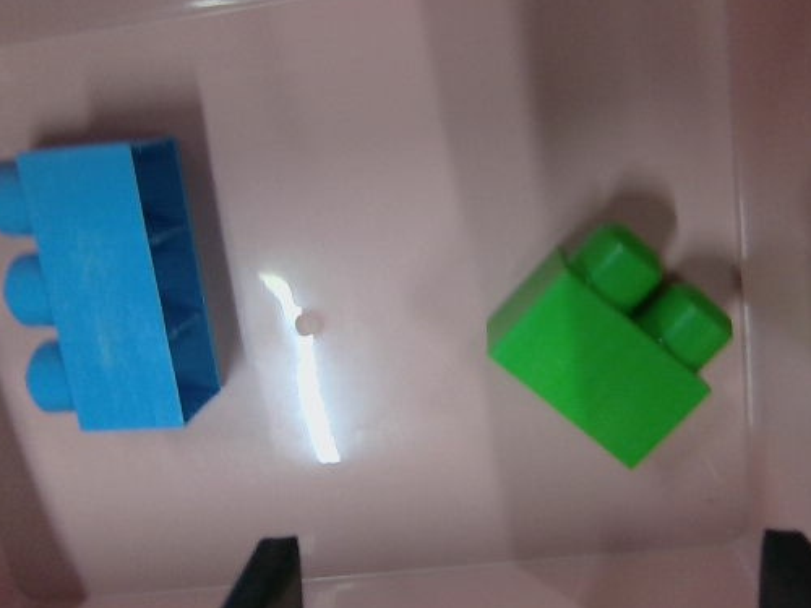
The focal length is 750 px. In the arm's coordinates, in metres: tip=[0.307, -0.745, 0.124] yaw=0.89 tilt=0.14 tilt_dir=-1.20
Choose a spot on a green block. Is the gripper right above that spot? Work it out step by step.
Green block: pixel (605, 368)
Spot straight below the gripper: (527, 374)
Offset right in the picture ≈ 0.024 m
Offset up in the picture ≈ 0.013 m
Picture right, in the arm's axes = (cos(yaw), sin(yaw)) = (cos(0.89), sin(0.89)) = (0.629, 0.777)
Picture up, in the arm's axes = (-sin(yaw), cos(yaw)) = (-0.777, 0.629)
Move = offset right · picture right + offset up · picture up = 0.024 · (0.629, 0.777) + 0.013 · (-0.777, 0.629) = (0.005, 0.027) m
Goal = tip + move = (0.307, -0.745) + (0.005, 0.027) = (0.312, -0.718) m
Distance to move = √(0.005² + 0.027²) = 0.027 m
Lined up (within 0.02 m)? 0.027 ≥ 0.02, so no
